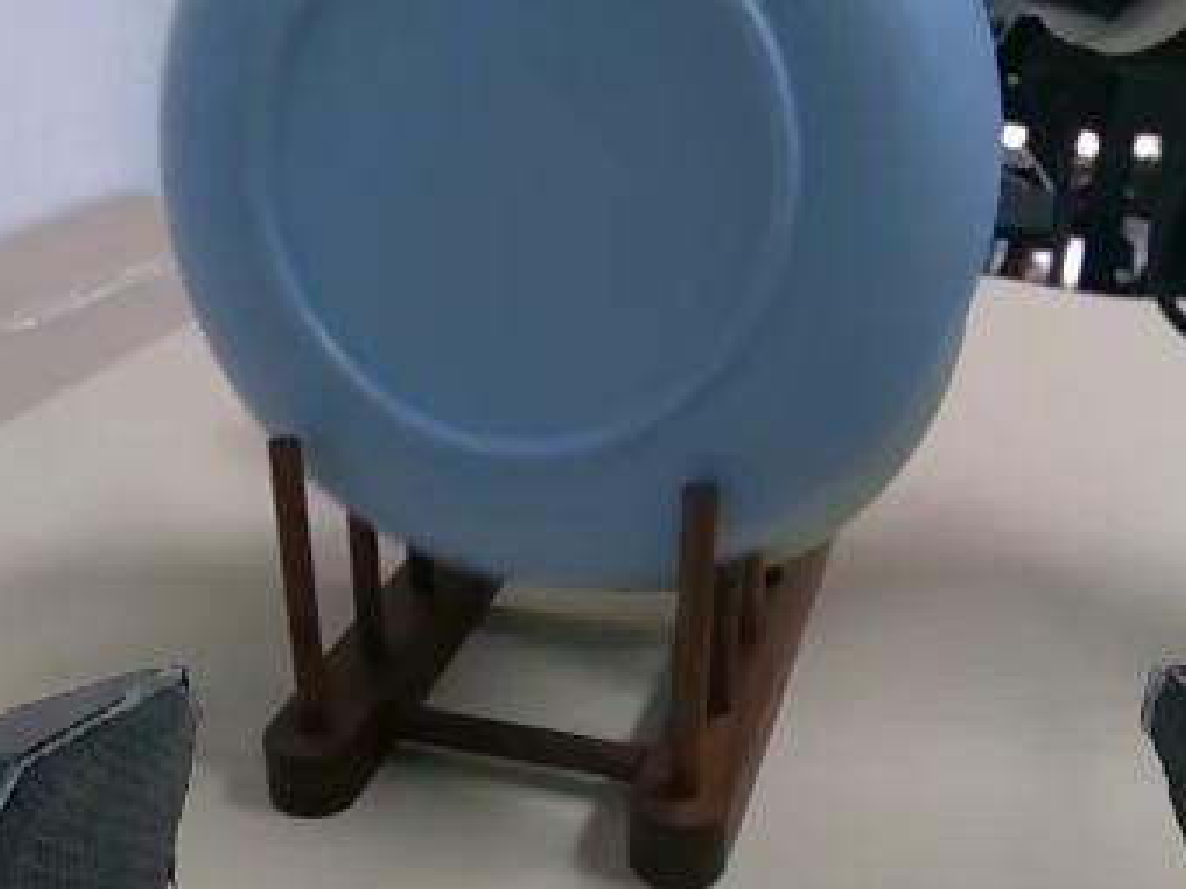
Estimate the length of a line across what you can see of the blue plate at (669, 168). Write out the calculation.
Actual size ≈ 17.5 cm
Endpoints: (166, 168), (995, 168)
Size in the image = 995 − 166 = 829 px
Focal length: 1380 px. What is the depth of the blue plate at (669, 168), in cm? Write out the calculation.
Depth = focal length × actual size ÷ size in the image = 1380 × 17.5 ÷ 829 = 29.1 cm
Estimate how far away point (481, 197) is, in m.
0.279
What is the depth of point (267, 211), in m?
0.293
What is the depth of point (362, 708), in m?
0.350
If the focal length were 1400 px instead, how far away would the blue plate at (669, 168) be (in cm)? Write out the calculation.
Depth = focal length × actual size ÷ size in the image = 1400 × 17.5 ÷ 829 = 29.6 cm
